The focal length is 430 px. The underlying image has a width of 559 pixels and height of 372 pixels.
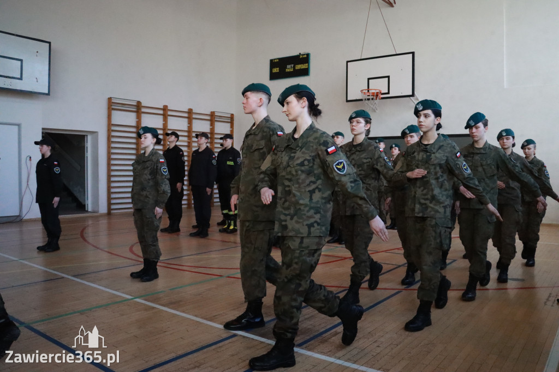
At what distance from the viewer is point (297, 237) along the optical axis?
234cm

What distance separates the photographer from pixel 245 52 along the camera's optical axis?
13.2 m

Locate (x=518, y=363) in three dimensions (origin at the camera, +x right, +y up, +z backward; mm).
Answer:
(1349, -1001, -2404)

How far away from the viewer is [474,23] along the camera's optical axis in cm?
955

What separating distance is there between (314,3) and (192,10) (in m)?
3.45

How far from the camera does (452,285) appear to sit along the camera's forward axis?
4.21 meters

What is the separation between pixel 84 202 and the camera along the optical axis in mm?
10773

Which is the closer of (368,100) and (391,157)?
(391,157)

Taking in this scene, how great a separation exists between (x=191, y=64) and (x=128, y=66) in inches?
79.0

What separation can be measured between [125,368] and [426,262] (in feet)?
6.79

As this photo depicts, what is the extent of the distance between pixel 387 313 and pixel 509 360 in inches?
38.6

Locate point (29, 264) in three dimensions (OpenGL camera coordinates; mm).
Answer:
(-2893, -912, -4918)

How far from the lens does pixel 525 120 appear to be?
903 centimetres

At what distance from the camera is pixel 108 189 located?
1045 centimetres

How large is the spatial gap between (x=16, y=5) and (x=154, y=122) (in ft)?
12.7

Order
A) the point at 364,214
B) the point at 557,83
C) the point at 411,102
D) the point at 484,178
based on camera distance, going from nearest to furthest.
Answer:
the point at 364,214 → the point at 484,178 → the point at 557,83 → the point at 411,102

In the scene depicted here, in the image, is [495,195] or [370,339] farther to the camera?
[495,195]

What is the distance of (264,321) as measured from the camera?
3.09 m

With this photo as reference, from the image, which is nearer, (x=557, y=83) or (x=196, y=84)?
(x=557, y=83)

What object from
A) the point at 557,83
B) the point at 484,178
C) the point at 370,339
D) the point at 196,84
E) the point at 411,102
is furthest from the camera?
the point at 196,84

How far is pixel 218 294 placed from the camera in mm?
3779

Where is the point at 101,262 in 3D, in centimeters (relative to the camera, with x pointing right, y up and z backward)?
(-214, -92, -512)

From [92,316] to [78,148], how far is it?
29.2 feet
